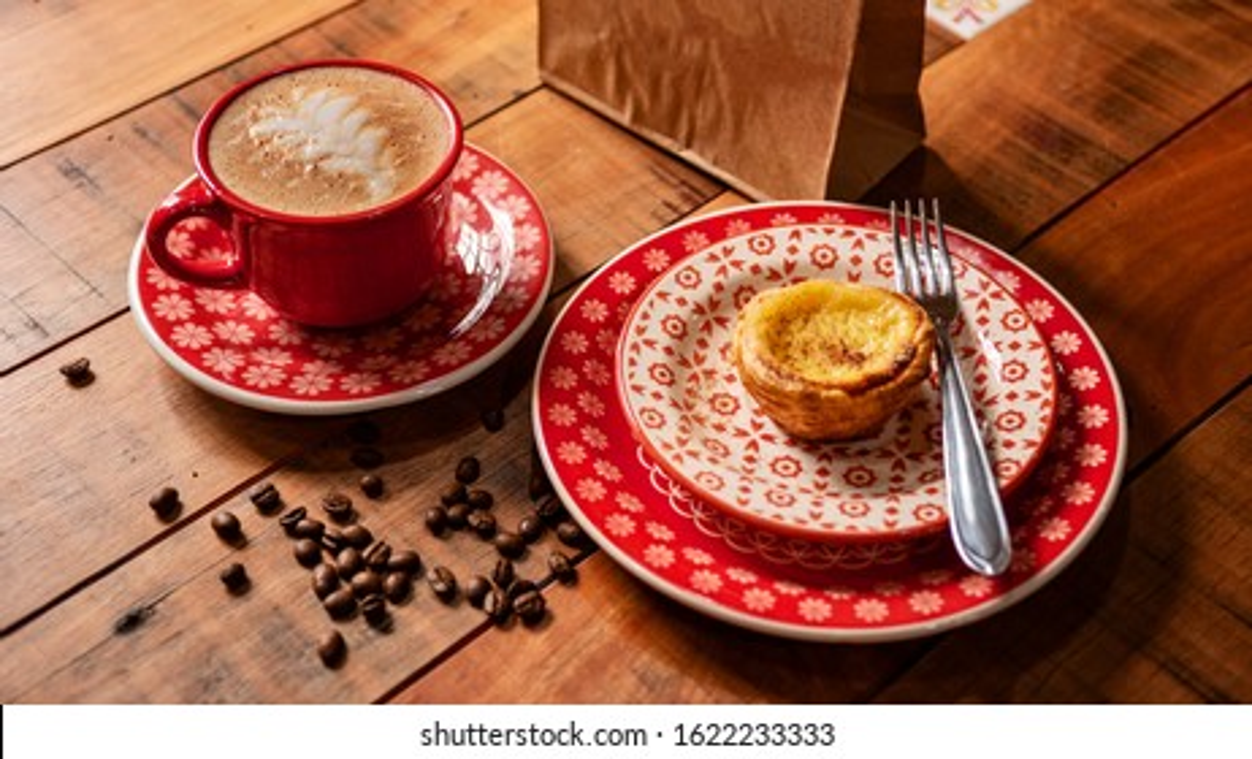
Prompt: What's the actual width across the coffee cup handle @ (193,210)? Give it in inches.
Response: It measures about 1.2 in.

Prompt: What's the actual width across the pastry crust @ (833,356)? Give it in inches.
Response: It measures about 2.7 in.

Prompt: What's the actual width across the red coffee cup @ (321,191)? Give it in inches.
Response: It measures about 3.8 in.

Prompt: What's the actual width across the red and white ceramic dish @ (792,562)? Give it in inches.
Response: It measures about 7.7 in.

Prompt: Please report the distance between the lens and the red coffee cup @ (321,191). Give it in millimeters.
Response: The depth is 785 mm.

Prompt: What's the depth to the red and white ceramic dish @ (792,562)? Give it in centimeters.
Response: Close to 74.4 cm.

